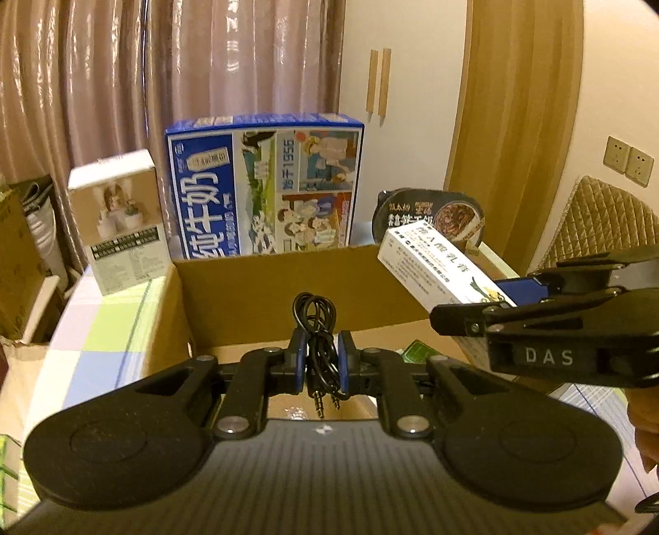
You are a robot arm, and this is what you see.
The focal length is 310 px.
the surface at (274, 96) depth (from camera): 115.2 centimeters.
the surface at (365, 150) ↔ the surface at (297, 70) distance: 48.2 centimeters.
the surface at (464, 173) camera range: 63.2 centimeters.
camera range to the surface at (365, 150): 102.3 centimeters.
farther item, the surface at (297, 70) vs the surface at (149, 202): The surface at (297, 70).
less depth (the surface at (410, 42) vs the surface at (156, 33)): The surface at (410, 42).
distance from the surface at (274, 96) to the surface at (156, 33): 59.1 centimeters.
